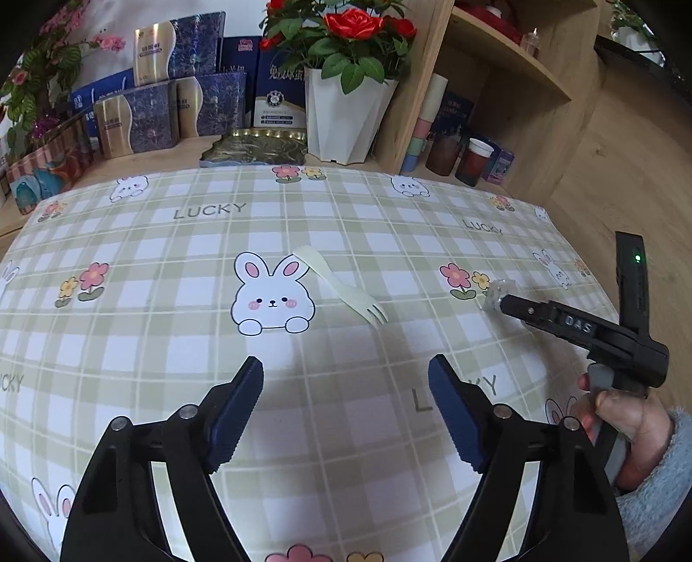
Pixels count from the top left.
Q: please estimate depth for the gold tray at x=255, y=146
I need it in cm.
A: approx. 49.0 centimeters
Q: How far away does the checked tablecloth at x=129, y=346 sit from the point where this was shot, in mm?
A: approx. 160 millimeters
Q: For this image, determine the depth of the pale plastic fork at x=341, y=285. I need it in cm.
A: approx. 24.7 centimeters
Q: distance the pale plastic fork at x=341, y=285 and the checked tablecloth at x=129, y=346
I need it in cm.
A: approx. 19.9 centimeters
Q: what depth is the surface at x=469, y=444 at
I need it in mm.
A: approx. 67 millimeters
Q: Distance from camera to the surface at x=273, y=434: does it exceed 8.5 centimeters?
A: yep
